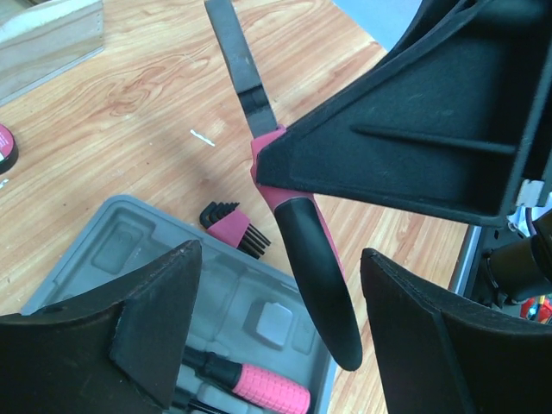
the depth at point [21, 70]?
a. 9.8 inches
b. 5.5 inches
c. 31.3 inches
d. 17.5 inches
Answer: a
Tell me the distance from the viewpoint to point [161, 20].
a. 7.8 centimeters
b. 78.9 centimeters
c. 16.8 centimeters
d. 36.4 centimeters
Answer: d
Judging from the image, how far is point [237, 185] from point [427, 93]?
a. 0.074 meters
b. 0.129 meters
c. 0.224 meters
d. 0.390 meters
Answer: c
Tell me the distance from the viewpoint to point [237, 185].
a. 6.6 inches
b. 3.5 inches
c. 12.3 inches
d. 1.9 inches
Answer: c
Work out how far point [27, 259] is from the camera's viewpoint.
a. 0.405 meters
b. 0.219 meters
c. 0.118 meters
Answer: b
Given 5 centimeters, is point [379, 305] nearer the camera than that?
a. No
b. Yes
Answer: a
